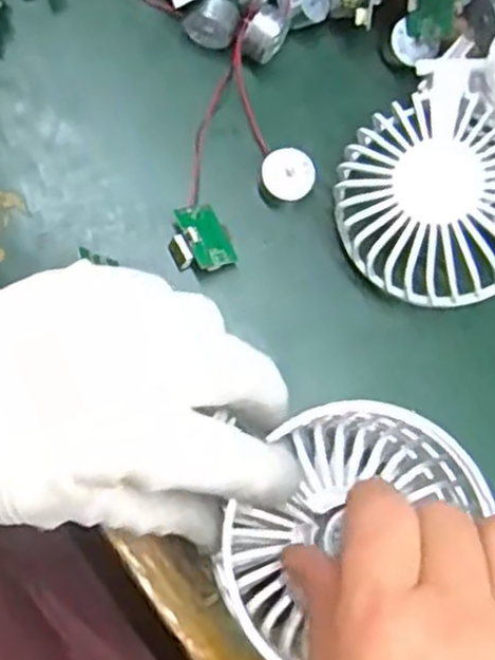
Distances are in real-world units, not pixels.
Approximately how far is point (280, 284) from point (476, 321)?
0.09 meters

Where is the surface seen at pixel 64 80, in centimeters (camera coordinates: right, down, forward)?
(-8.4, -11.4, 36.0)

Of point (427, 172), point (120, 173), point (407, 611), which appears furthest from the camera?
point (120, 173)

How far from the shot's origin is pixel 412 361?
0.35m

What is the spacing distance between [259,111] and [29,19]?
0.12 metres

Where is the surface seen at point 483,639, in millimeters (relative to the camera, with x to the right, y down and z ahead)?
(56, 73, 200)

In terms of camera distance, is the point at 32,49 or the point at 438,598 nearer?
the point at 438,598

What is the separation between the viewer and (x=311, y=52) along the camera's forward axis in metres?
0.38

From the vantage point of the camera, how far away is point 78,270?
24.7 cm

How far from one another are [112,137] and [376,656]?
0.25 metres

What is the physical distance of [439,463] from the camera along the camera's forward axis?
0.28 metres

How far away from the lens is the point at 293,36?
1.219 feet

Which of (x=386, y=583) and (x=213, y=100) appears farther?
(x=213, y=100)

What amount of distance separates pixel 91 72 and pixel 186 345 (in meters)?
0.18

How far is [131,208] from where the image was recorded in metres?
0.35

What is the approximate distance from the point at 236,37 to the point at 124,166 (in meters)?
0.08

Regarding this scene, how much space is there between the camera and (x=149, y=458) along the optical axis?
8.82 inches

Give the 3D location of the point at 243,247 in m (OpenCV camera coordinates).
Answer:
(-0.002, -0.036, 0.351)

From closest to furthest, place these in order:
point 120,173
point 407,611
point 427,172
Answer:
point 407,611, point 427,172, point 120,173

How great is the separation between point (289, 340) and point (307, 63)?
0.13 metres

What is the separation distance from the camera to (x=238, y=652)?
1.049ft

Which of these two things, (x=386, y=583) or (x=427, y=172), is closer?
(x=386, y=583)

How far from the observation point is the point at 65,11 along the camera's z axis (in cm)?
37.4
